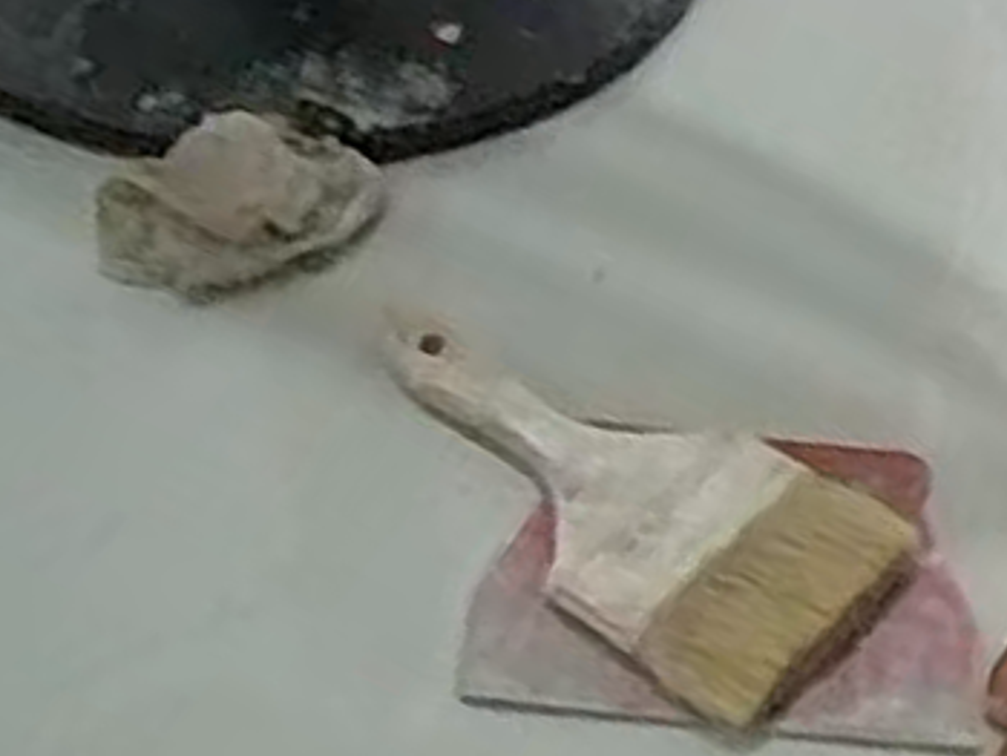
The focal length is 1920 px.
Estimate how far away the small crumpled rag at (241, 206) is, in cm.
74.8
